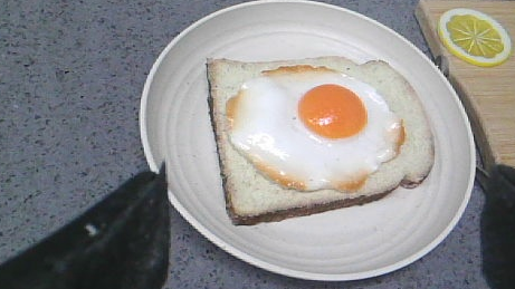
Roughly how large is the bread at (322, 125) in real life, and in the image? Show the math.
Real span ≈ 13.4 cm
Edges: (216, 144), (422, 109)
Span in the image = sqrt((422 - 216)^2 + (144 - 109)^2) = 209 px
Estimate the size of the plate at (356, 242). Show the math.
Real span ≈ 19.5 cm
Edges: (154, 63), (460, 216)
Span in the image = sqrt((460 - 154)^2 + (216 - 63)^2) = 342 px
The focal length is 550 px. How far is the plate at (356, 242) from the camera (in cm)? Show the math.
Distance from the camera = focal length * real span / span in the image = 550 * 19.5 / 342 = 31.4 cm
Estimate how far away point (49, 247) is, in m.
0.077
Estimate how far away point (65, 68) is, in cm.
33.8
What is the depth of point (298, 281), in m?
0.285
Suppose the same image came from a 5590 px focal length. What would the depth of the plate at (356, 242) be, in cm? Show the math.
Distance from the camera = focal length * real span / span in the image = 5590 * 19.5 / 342 = 318.7 cm
